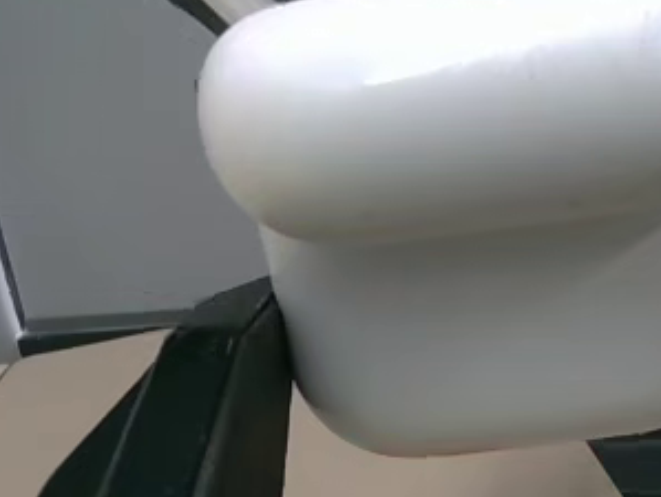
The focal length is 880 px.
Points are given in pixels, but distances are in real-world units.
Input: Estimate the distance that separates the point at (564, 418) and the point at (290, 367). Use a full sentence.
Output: The vector from the point at (564, 418) to the point at (290, 367) has a length of 3 centimetres.
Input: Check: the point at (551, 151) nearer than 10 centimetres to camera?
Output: Yes.
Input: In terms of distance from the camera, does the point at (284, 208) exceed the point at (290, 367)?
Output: No.
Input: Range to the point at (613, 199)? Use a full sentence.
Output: The z-distance from the camera to the point at (613, 199) is 7 centimetres.
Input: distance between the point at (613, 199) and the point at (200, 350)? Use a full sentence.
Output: The estimated distance from the point at (200, 350) to the point at (613, 199) is 4 centimetres.
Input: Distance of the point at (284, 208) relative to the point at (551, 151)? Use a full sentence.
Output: The segment joining the point at (551, 151) and the point at (284, 208) has a length of 2 centimetres.
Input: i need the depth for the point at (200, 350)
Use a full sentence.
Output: Looking through the camera, the point at (200, 350) is about 8 centimetres away.
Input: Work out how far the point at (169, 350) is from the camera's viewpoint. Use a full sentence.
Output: In camera coordinates, the point at (169, 350) has a depth of 8 centimetres.
